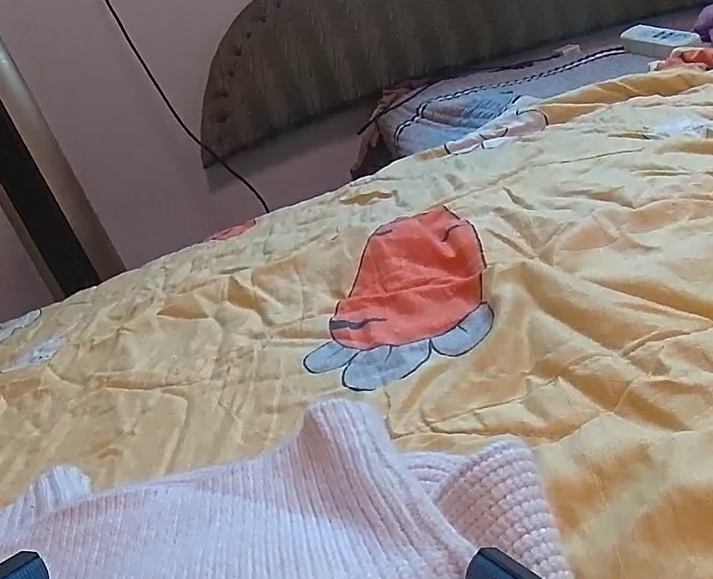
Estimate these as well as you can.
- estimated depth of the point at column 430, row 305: 32.8 centimeters
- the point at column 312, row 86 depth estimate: 132.8 centimeters
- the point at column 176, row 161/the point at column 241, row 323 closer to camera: the point at column 241, row 323
